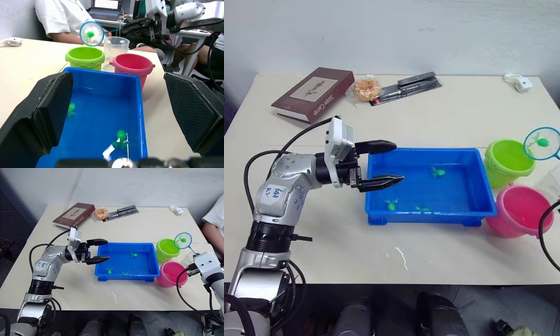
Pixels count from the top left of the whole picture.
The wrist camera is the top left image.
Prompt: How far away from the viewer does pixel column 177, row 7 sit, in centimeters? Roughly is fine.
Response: approx. 33 cm

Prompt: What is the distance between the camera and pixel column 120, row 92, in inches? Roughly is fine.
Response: approx. 14 in

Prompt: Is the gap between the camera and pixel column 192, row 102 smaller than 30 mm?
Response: nope

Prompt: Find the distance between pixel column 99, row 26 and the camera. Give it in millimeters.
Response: approx. 442 mm

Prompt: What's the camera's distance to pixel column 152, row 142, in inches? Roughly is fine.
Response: approx. 10 in

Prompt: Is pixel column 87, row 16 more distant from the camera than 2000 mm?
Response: nope

